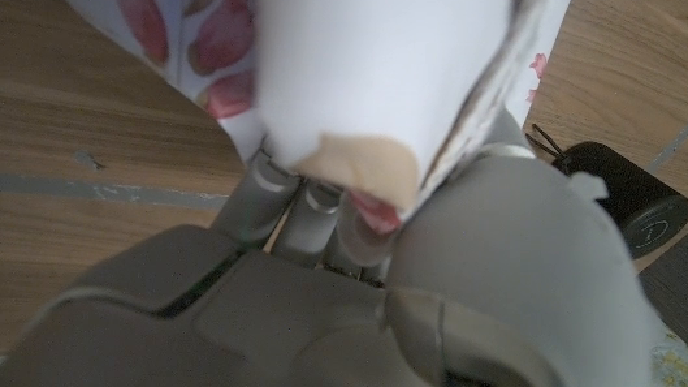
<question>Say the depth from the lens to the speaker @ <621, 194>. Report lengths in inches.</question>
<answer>10.2 inches</answer>
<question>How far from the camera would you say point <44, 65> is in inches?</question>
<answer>8.4 inches</answer>
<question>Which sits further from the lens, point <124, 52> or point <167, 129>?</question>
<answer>point <167, 129></answer>
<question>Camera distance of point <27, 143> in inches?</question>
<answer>9.4 inches</answer>
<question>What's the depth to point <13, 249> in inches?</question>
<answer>11.4 inches</answer>
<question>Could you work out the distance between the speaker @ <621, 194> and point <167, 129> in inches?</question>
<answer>16.1 inches</answer>
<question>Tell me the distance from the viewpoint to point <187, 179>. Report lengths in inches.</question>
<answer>10.8 inches</answer>
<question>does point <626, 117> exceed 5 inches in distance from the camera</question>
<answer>yes</answer>
